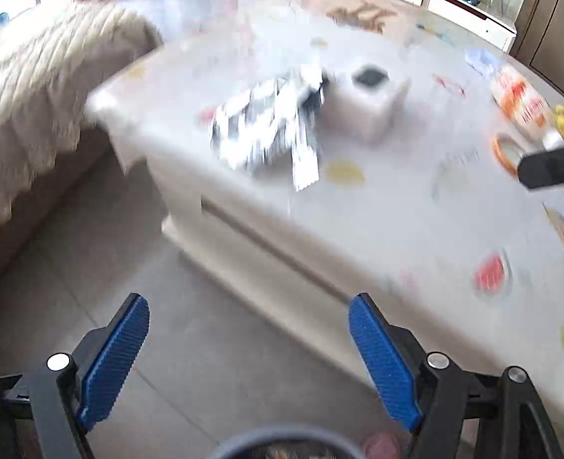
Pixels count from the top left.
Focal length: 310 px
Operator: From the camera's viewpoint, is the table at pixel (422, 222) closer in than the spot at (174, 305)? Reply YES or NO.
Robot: YES.
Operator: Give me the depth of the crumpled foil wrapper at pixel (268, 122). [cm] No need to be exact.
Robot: 23 centimetres.
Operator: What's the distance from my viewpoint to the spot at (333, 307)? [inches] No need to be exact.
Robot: 15 inches.
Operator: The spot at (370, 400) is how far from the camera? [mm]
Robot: 548 millimetres.
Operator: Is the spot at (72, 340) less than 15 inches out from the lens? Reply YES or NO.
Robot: NO.
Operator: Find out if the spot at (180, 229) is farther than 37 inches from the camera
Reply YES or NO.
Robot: NO.
